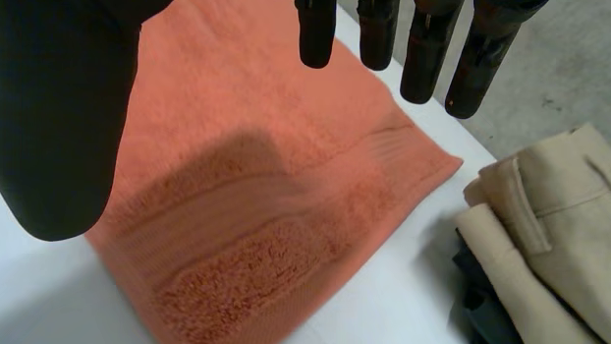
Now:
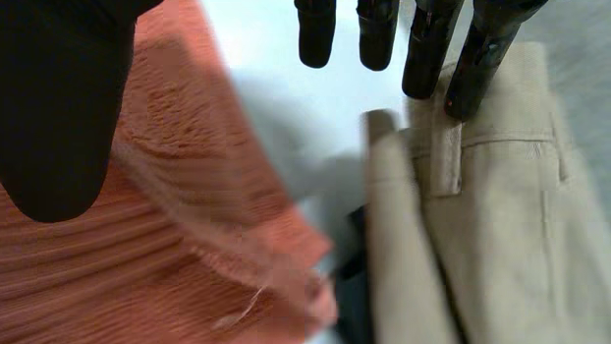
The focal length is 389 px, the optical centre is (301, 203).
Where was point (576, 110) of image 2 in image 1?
[597, 107]
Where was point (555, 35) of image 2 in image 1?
[554, 52]
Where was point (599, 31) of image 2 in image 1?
[593, 39]
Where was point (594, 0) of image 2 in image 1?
[578, 17]
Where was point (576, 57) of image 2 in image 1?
[580, 65]
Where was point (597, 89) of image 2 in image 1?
[610, 85]
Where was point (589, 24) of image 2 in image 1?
[581, 36]
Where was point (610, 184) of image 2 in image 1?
out of view
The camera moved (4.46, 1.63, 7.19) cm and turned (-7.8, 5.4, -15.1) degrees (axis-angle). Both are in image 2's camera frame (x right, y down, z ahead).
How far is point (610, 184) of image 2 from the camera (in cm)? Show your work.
Match in image 1: out of view, so can't triangulate
Depth ≈ 49.1 cm
